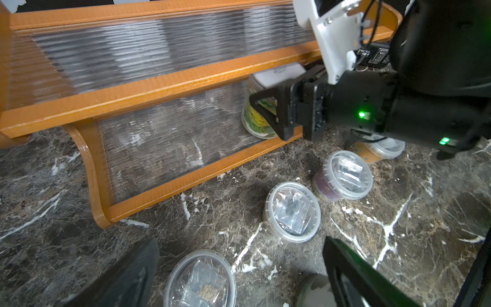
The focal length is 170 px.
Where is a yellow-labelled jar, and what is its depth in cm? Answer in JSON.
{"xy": [255, 124], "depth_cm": 30.5}
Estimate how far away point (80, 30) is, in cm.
17.9
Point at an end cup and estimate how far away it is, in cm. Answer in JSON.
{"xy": [201, 279], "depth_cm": 17.4}
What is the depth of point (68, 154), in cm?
27.4
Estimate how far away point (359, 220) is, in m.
0.287
